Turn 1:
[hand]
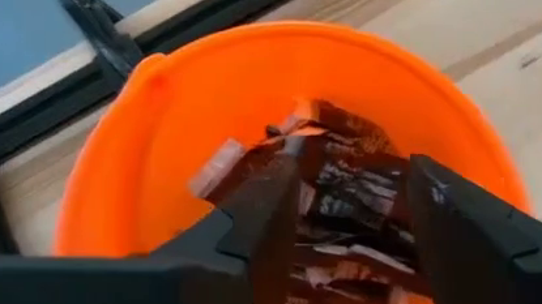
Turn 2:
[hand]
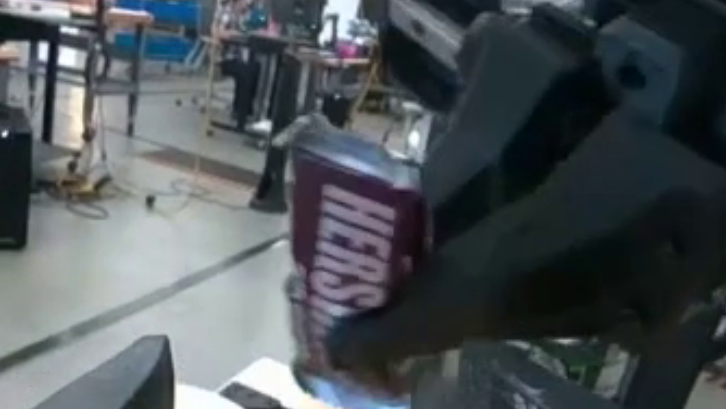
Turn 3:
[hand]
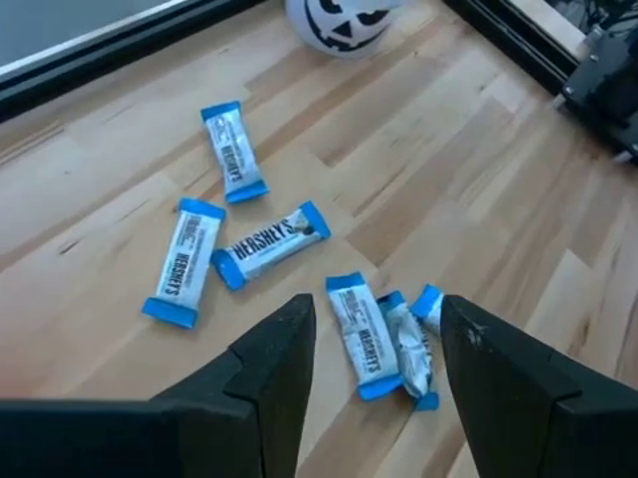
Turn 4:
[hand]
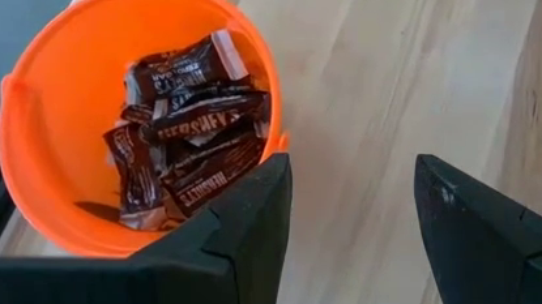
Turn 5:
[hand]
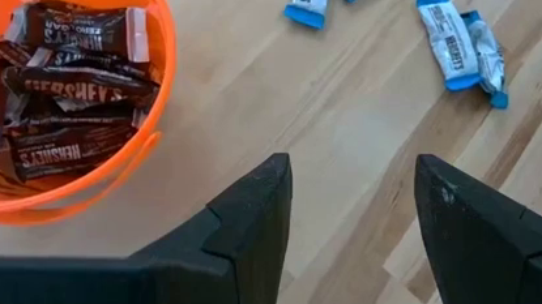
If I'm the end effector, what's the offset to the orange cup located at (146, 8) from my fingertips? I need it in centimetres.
10.7 cm left / 2.4 cm up / 14.4 cm forward
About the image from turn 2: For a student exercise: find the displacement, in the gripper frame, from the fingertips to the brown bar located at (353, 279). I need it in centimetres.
0.9 cm right / 0.0 cm up / 3.8 cm forward
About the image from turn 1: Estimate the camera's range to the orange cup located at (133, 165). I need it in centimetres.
15.5 cm
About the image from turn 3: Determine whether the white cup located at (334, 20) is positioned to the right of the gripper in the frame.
No
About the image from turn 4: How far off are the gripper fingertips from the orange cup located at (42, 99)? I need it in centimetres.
21.4 cm
